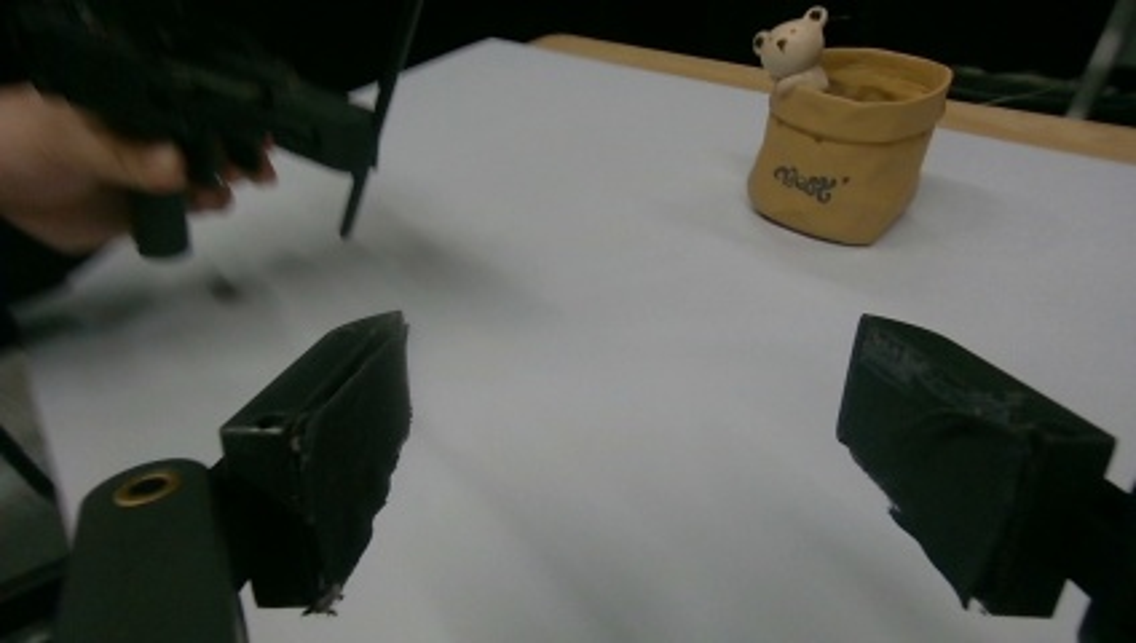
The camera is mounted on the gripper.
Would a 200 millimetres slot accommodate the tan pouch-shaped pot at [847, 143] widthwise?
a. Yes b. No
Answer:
a
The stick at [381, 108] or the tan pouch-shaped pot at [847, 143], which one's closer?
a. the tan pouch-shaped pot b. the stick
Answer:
b
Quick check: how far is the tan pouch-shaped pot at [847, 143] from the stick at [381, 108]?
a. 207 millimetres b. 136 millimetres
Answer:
a
